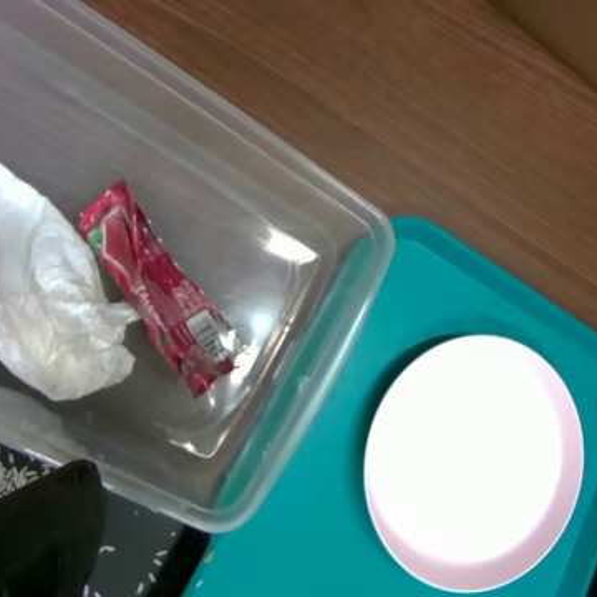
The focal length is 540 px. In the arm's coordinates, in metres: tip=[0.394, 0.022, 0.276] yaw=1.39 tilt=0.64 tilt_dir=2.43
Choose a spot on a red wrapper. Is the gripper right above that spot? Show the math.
Red wrapper: pixel (191, 334)
Going straight down, the gripper lands at: (211, 383)
Offset right in the image ≈ -0.016 m
Offset up in the image ≈ 0.032 m
Image right, in the arm's axes = (cos(yaw), sin(yaw)) = (cos(1.39), sin(1.39)) = (0.180, 0.984)
Image up, in the arm's axes = (-sin(yaw), cos(yaw)) = (-0.984, 0.180)
Move = offset right * image right + offset up * image up = -0.016 * (0.180, 0.984) + 0.032 * (-0.984, 0.180) = (-0.034, -0.010) m
New position = tip + move = (0.394, 0.022) + (-0.034, -0.010) = (0.360, 0.012) m
Length of the move = sqrt((-0.034)^2 + (-0.010)^2) = 0.035 m
Lined up (within 0.02 m)? 0.035 >= 0.02, so no
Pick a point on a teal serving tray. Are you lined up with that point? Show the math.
Teal serving tray: pixel (305, 553)
Going straight down, the gripper lands at: (211, 383)
Offset right in the image ≈ 0.066 m
Offset up in the image ≈ -0.116 m
Image right, in the arm's axes = (cos(yaw), sin(yaw)) = (cos(1.39), sin(1.39)) = (0.180, 0.984)
Image up, in the arm's axes = (-sin(yaw), cos(yaw)) = (-0.984, 0.180)
Move = offset right * image right + offset up * image up = 0.066 * (0.180, 0.984) + (-0.116) * (-0.984, 0.180) = (0.126, 0.044) m
New position = tip + move = (0.394, 0.022) + (0.126, 0.044) = (0.520, 0.066) m
Length of the move = sqrt(0.126^2 + 0.044^2) = 0.133 m
Lined up (within 0.02 m)? 0.133 >= 0.02, so no
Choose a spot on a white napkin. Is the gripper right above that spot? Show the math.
White napkin: pixel (7, 289)
Going straight down, the gripper lands at: (211, 383)
Offset right in the image ≈ -0.111 m
Offset up in the image ≈ 0.054 m
Image right, in the arm's axes = (cos(yaw), sin(yaw)) = (cos(1.39), sin(1.39)) = (0.180, 0.984)
Image up, in the arm's axes = (-sin(yaw), cos(yaw)) = (-0.984, 0.180)
Move = offset right * image right + offset up * image up = -0.111 * (0.180, 0.984) + 0.054 * (-0.984, 0.180) = (-0.073, -0.100) m
New position = tip + move = (0.394, 0.022) + (-0.073, -0.100) = (0.321, -0.078) m
Length of the move = sqrt((-0.073)^2 + (-0.100)^2) = 0.124 m
Lined up (within 0.02 m)? 0.124 >= 0.02, so no
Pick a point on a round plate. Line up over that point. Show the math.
Round plate: pixel (475, 441)
Going straight down, the gripper lands at: (211, 383)
Offset right in the image ≈ 0.198 m
Offset up in the image ≈ -0.046 m
Image right, in the arm's axes = (cos(yaw), sin(yaw)) = (cos(1.39), sin(1.39)) = (0.180, 0.984)
Image up, in the arm's axes = (-sin(yaw), cos(yaw)) = (-0.984, 0.180)
Move = offset right * image right + offset up * image up = 0.198 * (0.180, 0.984) + (-0.046) * (-0.984, 0.180) = (0.081, 0.187) m
New position = tip + move = (0.394, 0.022) + (0.081, 0.187) = (0.475, 0.209) m
Length of the move = sqrt(0.081^2 + 0.187^2) = 0.204 m
Already lined up (within 0.02 m)? 0.204 >= 0.02, so no
